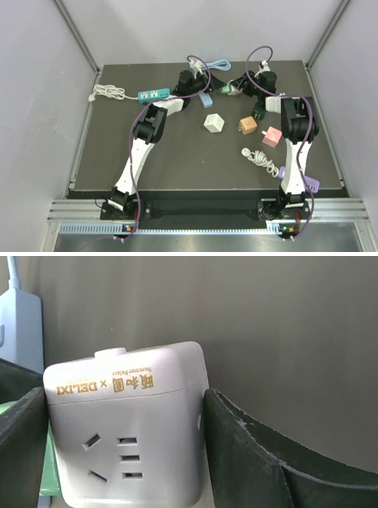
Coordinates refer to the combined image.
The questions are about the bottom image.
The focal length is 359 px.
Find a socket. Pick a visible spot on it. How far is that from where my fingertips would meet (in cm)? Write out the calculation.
Where the fingertips would meet: at (128, 397), depth ≈ 14.9 cm
Socket: at (124, 400), depth ≈ 12.6 cm
Forward = object depth - fingertip depth = 12.6 - 14.9 = -2.3 cm
Right of the fingertips ≈ -0.1 cm
Down from the fingertips ≈ -0.2 cm
Straight-line distance = sqrt(forward^2 + right^2 + down^2) = sqrt((-2.3)^2 + (-0.1)^2 + (-0.2)^2) = 2.3 cm
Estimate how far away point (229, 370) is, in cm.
17.4
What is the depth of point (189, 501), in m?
0.125
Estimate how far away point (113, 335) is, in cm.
23.6
